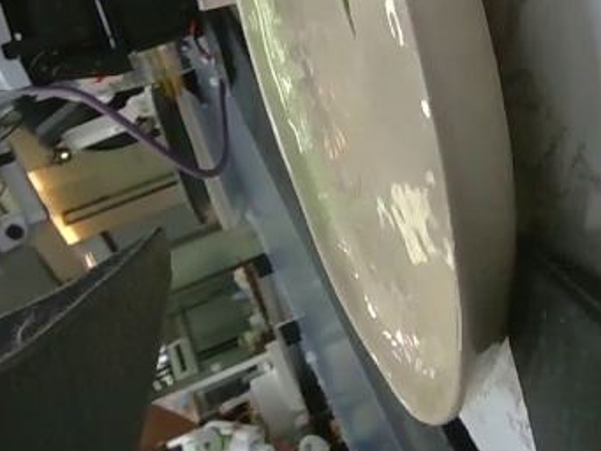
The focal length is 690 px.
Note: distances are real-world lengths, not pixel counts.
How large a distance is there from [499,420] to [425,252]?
0.081 m

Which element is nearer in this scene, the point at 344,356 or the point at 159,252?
the point at 159,252

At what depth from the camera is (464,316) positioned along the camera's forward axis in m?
0.120

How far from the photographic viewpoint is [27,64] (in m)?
0.516

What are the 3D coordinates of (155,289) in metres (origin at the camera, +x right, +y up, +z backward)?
(-0.028, -0.012, -0.140)

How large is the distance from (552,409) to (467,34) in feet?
0.213

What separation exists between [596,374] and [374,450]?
477 mm

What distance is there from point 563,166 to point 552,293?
0.022 meters

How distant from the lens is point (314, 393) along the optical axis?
1.020 meters

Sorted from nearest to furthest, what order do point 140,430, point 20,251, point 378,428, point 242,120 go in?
point 140,430 → point 378,428 → point 242,120 → point 20,251

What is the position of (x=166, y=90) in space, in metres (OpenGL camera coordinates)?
(-0.190, 0.193, -0.982)

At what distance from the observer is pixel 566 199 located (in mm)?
119

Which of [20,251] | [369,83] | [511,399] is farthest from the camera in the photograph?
[20,251]

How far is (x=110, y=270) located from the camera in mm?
123

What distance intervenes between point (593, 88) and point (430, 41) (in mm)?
26

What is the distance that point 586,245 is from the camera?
0.120 meters

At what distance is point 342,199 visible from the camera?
9.22 inches

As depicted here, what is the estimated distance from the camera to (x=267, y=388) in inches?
41.29

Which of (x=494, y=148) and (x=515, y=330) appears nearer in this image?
(x=494, y=148)

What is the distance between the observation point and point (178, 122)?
0.952 metres

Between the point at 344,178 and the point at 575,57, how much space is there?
128 mm

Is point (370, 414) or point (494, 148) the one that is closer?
point (494, 148)

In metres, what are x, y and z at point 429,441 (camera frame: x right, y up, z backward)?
(0.060, -0.100, -0.328)
